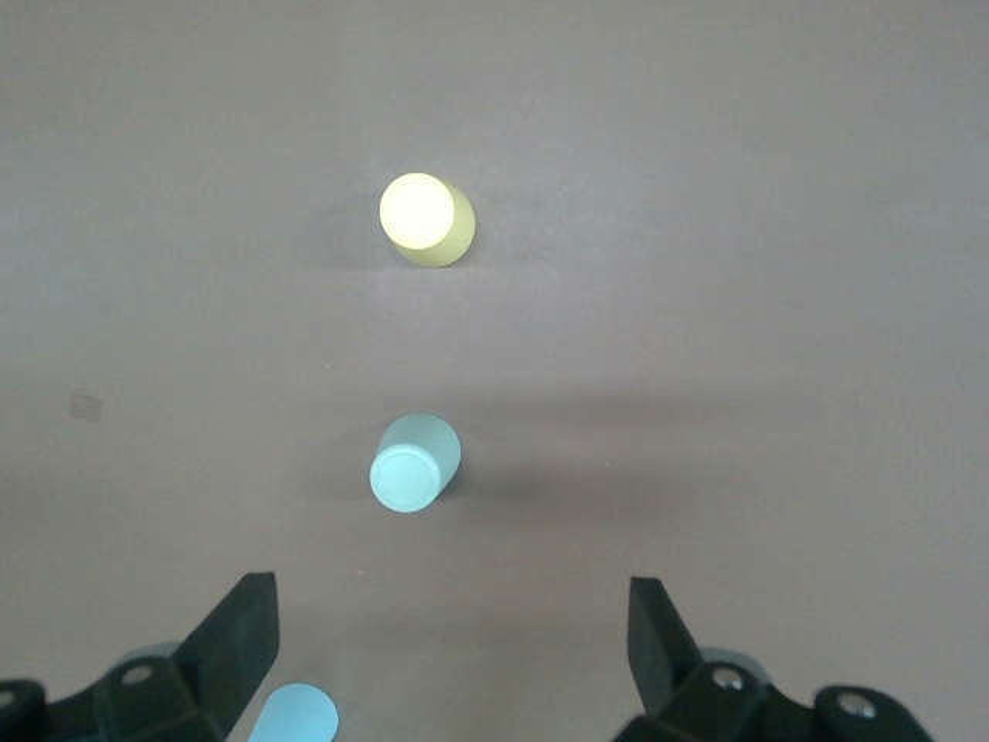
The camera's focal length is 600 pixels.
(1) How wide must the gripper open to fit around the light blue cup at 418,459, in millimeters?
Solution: 64 mm
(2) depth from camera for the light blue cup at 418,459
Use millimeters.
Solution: 470 mm
